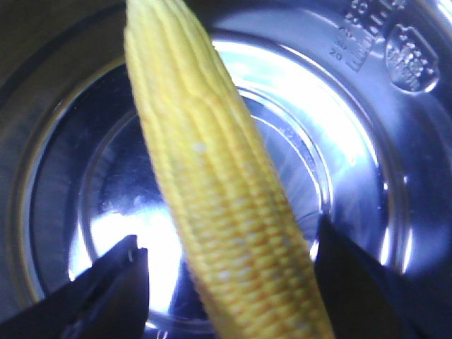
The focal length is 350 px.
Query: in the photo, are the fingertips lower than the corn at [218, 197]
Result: yes
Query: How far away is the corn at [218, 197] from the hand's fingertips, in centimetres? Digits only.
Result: 2.5
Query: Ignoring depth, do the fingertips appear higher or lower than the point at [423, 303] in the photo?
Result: higher
